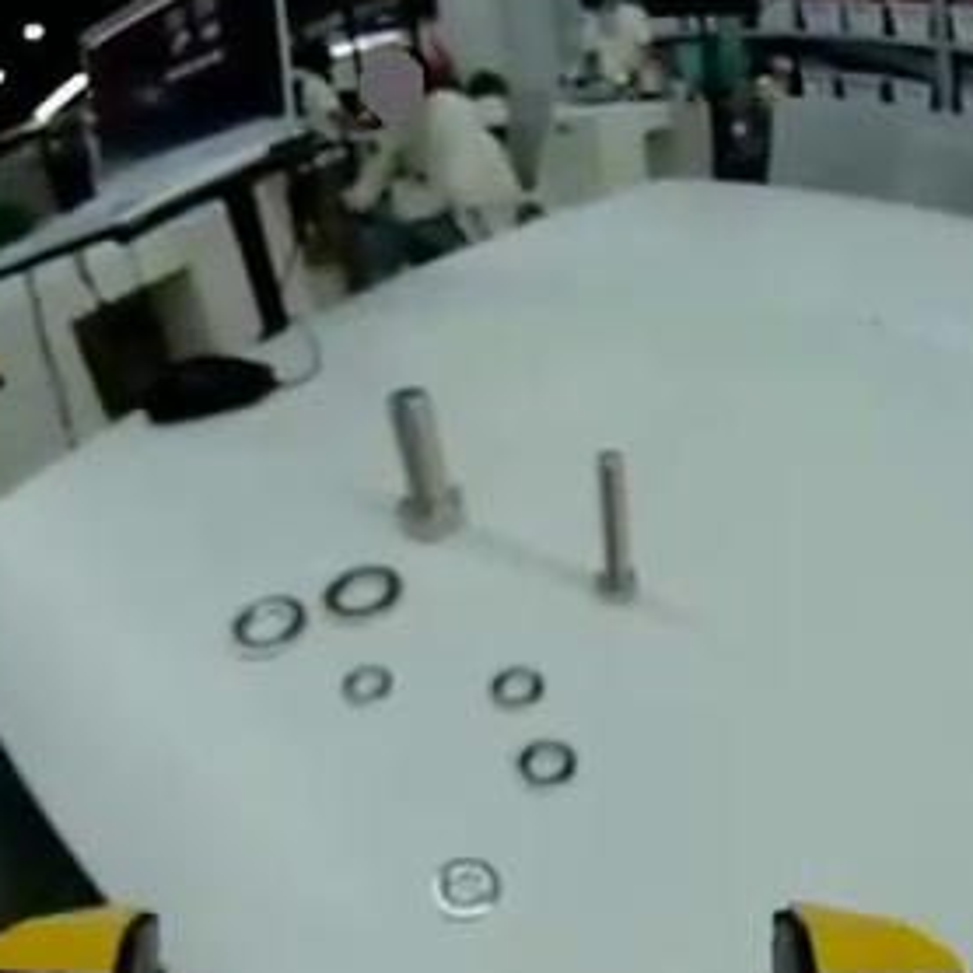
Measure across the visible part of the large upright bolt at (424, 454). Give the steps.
Actual size ≈ 6.9 cm
Edge pixels: (418, 391), (434, 537)
Apparent size = sqrt((434 - 418)^2 + (537 - 391)^2) = 147 px
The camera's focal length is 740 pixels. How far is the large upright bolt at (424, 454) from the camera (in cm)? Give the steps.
Distance from the camera = focal length * actual size / apparent size = 740 * 6.9 / 147 = 34.7 cm
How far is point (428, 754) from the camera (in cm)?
24.9
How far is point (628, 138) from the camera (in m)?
2.94
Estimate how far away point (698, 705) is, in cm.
24.1
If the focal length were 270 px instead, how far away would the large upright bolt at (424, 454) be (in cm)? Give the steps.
Distance from the camera = focal length * actual size / apparent size = 270 * 6.9 / 147 = 12.7 cm
